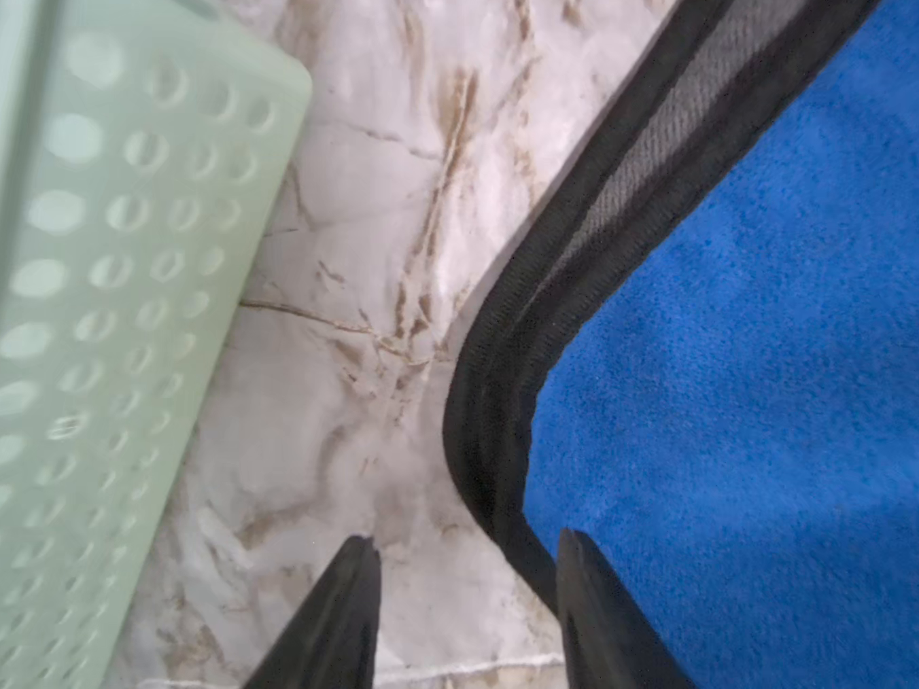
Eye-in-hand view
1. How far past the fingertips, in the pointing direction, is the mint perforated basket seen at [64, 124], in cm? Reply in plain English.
Counting only the direction the gripper points, the mint perforated basket seen at [64, 124] is ahead of the jaw tips by 2.2 centimeters.
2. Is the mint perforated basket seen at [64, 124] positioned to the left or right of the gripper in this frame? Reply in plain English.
Measured against the claw, the mint perforated basket seen at [64, 124] lies left.
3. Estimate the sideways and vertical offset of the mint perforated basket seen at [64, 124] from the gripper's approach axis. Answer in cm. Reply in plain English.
The sideways and vertical offset from the gripper's axis to the mint perforated basket seen at [64, 124] is 7.2 centimeters left and 7.7 centimeters up.
